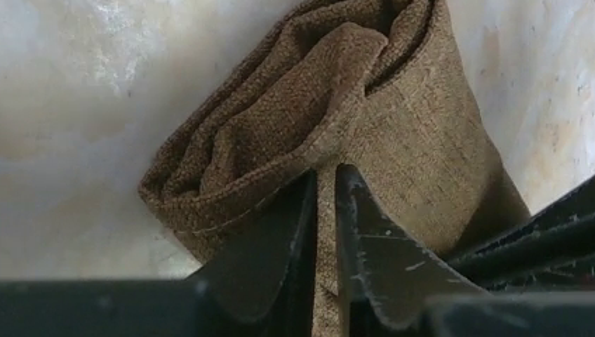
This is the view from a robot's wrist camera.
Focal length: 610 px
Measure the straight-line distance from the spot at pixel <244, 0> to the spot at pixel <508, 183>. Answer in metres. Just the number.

0.115

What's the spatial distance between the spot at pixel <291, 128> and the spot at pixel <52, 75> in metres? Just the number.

0.049

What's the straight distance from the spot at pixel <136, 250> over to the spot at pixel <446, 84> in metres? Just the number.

0.086

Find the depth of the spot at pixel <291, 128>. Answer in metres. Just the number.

0.133

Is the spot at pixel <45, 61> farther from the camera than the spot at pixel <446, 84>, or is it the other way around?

spot at pixel <446, 84>

